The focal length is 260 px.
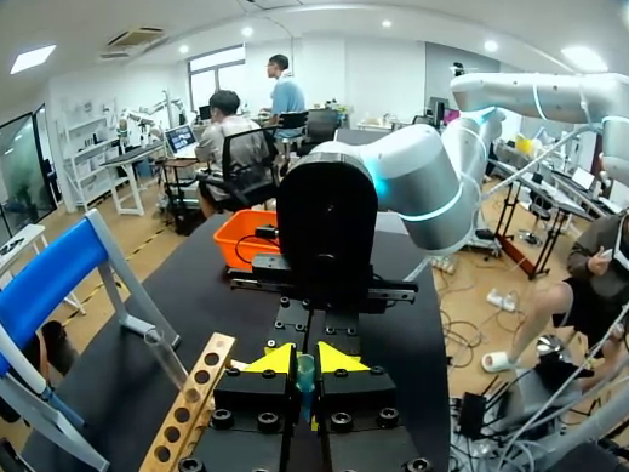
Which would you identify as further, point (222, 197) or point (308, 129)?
point (308, 129)

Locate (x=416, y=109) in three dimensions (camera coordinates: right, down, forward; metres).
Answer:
(2.006, -2.487, 4.345)

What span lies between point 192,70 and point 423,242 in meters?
6.70

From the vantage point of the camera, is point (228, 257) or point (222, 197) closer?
point (228, 257)

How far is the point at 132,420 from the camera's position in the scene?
24.9 centimetres

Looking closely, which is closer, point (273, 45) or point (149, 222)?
point (149, 222)

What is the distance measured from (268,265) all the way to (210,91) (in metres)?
6.37

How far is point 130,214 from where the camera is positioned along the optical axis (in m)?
2.70

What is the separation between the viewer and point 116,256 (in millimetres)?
303

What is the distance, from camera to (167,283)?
0.54 meters

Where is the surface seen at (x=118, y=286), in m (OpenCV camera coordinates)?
(-1.535, 0.380, 1.558)

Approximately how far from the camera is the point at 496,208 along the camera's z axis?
2864 mm

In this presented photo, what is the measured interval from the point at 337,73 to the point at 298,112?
2.93 meters

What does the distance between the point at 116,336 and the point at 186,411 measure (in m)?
0.30

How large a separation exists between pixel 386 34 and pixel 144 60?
467.3 centimetres

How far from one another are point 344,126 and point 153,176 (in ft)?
11.94

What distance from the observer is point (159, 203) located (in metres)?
2.64

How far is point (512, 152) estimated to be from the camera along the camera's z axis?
3573 millimetres

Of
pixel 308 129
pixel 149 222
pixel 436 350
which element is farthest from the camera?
pixel 308 129

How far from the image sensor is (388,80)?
4.15 metres

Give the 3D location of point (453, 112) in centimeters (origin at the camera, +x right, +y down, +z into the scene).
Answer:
(267.0, -238.6, 399.2)

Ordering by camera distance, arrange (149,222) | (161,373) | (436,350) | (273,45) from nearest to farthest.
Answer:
1. (161,373)
2. (436,350)
3. (149,222)
4. (273,45)

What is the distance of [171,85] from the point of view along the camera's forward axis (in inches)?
176.77
